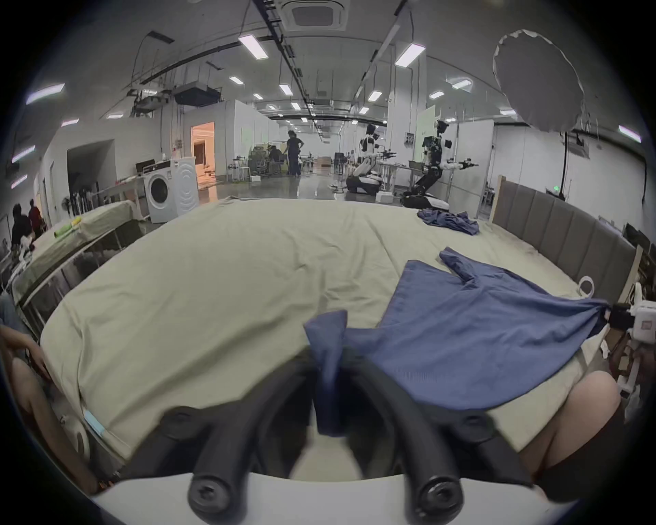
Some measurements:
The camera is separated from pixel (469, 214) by 2.565 meters.
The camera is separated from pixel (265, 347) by 0.227 meters.
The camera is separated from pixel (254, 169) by 5.922 meters.
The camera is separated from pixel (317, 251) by 0.474 meters.
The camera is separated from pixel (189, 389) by 0.152 meters.
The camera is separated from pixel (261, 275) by 0.368 meters.
